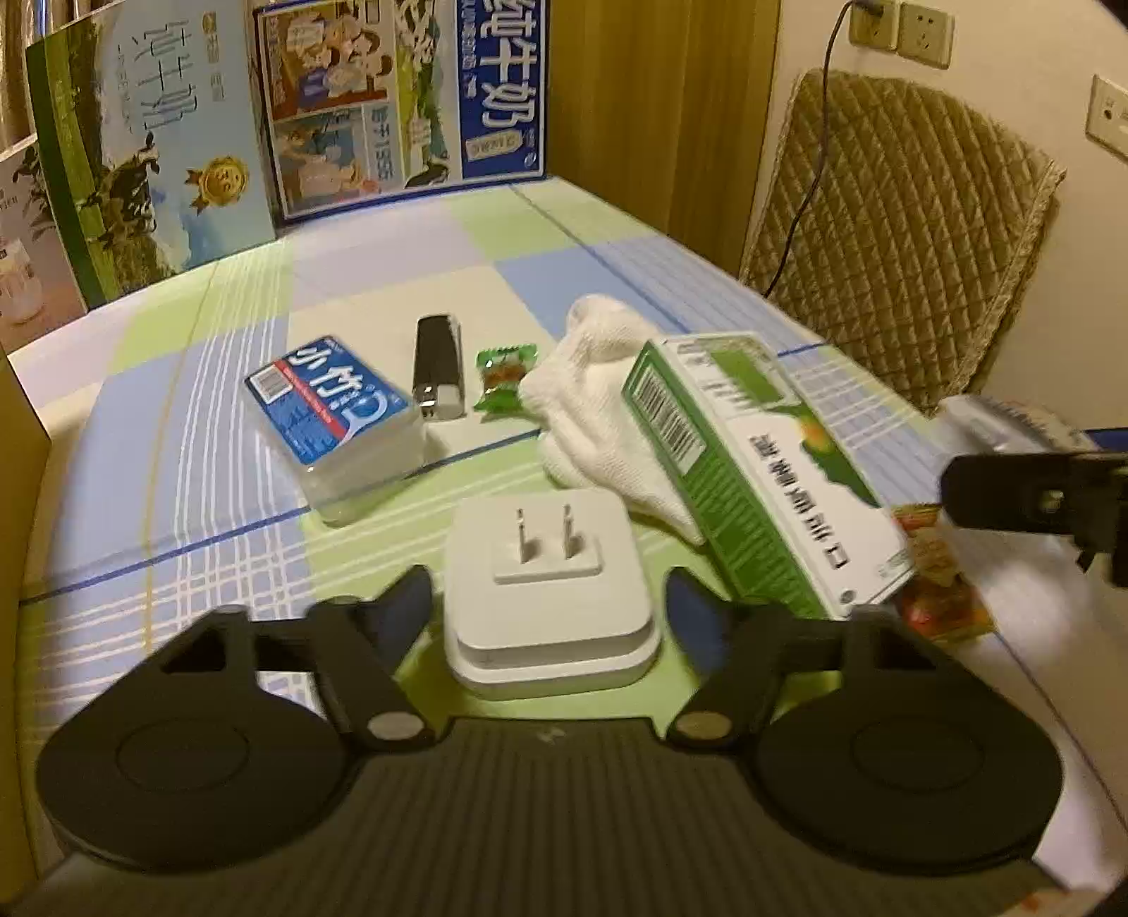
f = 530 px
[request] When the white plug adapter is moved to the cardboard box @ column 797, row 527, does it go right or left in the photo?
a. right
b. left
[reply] a
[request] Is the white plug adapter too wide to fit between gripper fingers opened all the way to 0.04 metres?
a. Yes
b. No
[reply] a
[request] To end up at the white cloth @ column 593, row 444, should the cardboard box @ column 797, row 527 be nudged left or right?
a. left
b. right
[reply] a
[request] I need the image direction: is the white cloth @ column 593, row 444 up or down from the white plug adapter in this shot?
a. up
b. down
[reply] a
